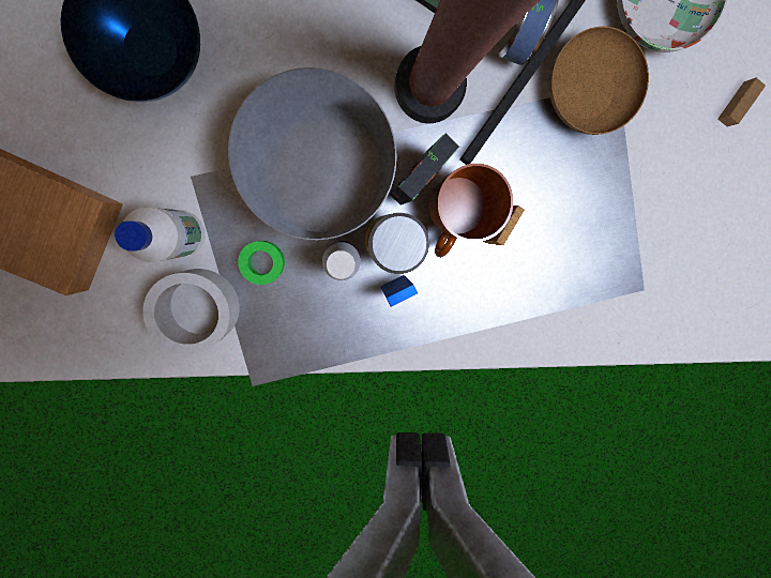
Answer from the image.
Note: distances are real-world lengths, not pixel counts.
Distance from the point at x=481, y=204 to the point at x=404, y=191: 16.0 centimetres
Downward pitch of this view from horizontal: 80 degrees
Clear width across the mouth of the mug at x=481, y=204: 8.4 centimetres
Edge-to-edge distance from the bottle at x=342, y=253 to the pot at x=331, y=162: 0.7 centimetres
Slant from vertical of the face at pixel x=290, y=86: 2 degrees
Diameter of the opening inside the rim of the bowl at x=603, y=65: 12.4 centimetres
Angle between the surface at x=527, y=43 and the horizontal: 54 degrees
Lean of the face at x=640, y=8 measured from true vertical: 90 degrees
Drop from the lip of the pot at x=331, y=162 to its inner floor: 10.7 centimetres
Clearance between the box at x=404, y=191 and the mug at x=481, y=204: 1.4 centimetres
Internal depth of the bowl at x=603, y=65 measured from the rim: 3.0 centimetres
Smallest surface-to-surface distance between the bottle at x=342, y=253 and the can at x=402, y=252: 1.2 centimetres
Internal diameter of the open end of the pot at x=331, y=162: 16.9 centimetres
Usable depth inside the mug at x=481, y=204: 7.9 centimetres
